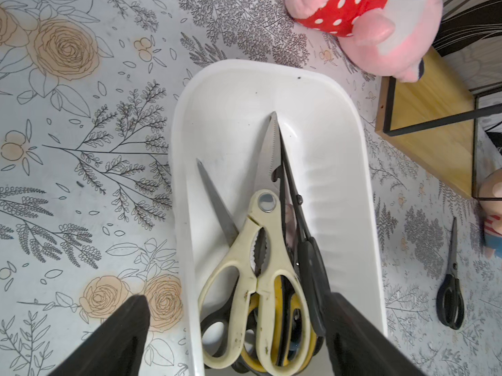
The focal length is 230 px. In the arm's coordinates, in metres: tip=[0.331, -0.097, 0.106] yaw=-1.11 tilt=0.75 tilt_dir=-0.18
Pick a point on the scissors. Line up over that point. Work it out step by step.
Scissors: pixel (450, 304)
Spot straight below the gripper: (173, 256)
Offset right in the picture ≈ 0.420 m
Offset up in the picture ≈ -0.110 m
Picture right, in the arm's axes = (cos(yaw), sin(yaw)) = (cos(-1.11), sin(-1.11)) = (0.445, -0.896)
Picture up, in the arm's axes = (-sin(yaw), cos(yaw)) = (0.896, 0.445)
Move = offset right · picture right + offset up · picture up = 0.420 · (0.445, -0.896) + (-0.110) · (0.896, 0.445) = (0.088, -0.425) m
New position = tip + move = (0.331, -0.097) + (0.088, -0.425) = (0.419, -0.522) m
Distance to move = √(0.088² + (-0.425)²) = 0.434 m
Lined up before the move (within 0.02 m)? 0.434 ≥ 0.02, so no
